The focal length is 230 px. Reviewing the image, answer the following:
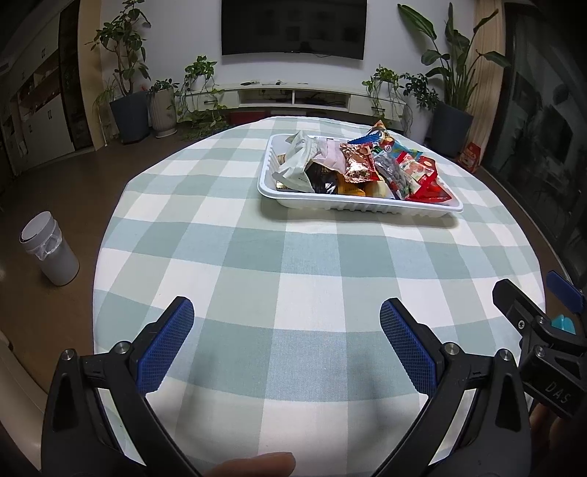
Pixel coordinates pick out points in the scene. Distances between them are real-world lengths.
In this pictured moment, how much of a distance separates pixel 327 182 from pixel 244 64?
7.134ft

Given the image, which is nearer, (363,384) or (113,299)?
(363,384)

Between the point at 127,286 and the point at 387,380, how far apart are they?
0.764 feet

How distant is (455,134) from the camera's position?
62.37 inches

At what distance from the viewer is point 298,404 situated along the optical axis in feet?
0.377

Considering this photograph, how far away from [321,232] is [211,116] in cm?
201.4

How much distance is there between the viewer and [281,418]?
108mm

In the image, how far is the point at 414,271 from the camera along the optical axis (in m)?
0.195

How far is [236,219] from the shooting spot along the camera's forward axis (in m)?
0.243

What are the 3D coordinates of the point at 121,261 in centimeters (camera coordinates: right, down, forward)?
(-17.4, 2.8, 19.2)

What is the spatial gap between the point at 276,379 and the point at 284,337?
0.032m

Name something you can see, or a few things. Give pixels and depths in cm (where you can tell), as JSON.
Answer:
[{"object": "checked tablecloth", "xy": [294, 275], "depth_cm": 19.2}, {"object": "white bin", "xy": [48, 250]}, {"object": "white plastic tray", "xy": [352, 208], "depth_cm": 25.4}]

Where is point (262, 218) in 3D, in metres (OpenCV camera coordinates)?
(-0.026, -0.018, 0.246)

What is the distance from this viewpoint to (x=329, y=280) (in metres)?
0.188

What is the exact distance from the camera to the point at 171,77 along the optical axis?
1.641 m

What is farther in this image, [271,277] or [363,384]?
[271,277]

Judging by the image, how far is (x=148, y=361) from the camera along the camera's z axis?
59 mm

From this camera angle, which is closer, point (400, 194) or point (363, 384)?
point (363, 384)
